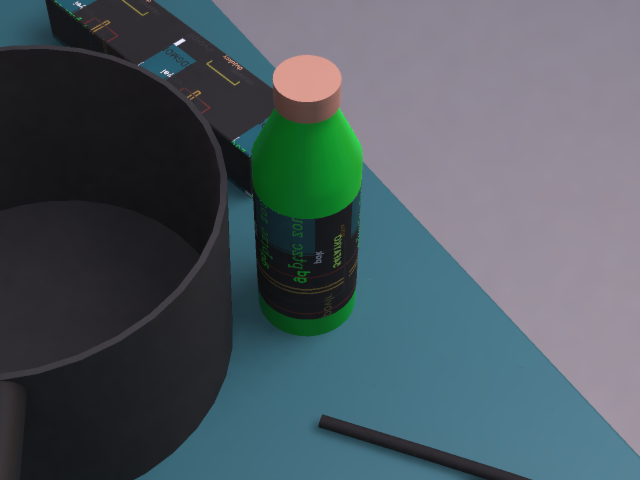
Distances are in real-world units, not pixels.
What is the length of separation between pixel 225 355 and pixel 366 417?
3.03 inches

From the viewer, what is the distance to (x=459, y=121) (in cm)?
202.2

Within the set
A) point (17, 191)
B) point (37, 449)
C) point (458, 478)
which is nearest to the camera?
point (37, 449)

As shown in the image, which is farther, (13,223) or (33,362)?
(13,223)

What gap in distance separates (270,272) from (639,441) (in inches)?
45.74

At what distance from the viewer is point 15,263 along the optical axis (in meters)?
0.652

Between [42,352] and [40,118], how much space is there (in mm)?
123

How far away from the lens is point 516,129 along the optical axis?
201.1 cm

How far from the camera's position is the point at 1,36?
776mm

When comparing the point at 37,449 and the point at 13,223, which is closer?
the point at 37,449

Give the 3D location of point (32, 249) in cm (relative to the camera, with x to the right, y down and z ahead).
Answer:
(-15.8, 0.5, 65.8)

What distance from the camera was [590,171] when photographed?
1951mm

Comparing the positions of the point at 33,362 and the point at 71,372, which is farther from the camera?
the point at 33,362

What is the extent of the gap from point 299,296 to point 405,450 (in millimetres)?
92

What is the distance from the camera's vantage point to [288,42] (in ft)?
7.040

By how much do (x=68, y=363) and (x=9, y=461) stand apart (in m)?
0.048

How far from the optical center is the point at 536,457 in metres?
0.583

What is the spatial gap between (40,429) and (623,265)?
144.2 cm

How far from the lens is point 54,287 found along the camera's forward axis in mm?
642

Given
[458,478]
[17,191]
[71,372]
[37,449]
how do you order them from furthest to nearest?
[17,191], [458,478], [37,449], [71,372]

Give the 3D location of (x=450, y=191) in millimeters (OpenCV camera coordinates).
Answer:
(209, -78, 1921)

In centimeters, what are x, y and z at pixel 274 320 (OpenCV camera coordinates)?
(-2.4, 4.2, 62.8)

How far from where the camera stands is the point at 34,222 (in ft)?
2.200
